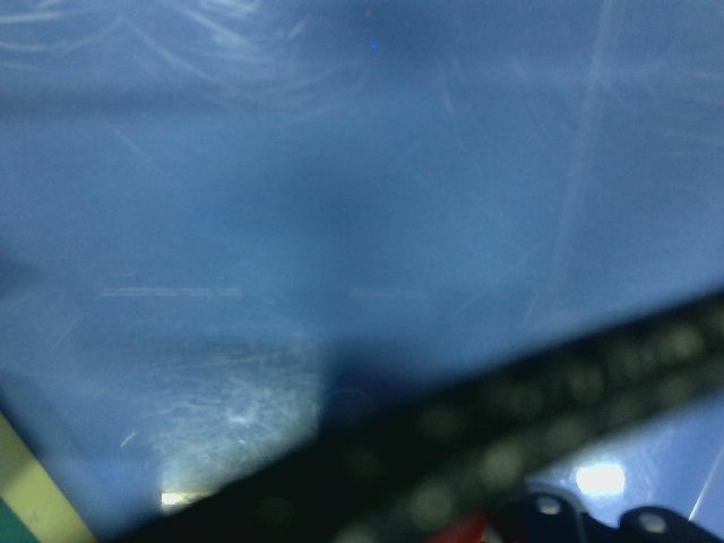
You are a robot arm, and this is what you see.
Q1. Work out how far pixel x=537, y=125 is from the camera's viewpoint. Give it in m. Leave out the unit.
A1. 0.108

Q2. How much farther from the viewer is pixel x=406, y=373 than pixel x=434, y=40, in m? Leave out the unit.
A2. 0.043

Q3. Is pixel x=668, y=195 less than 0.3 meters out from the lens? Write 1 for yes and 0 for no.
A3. 1

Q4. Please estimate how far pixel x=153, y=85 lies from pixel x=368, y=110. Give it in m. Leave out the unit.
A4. 0.042

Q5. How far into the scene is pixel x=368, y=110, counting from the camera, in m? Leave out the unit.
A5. 0.105

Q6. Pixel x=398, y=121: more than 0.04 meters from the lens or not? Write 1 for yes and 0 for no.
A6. 1

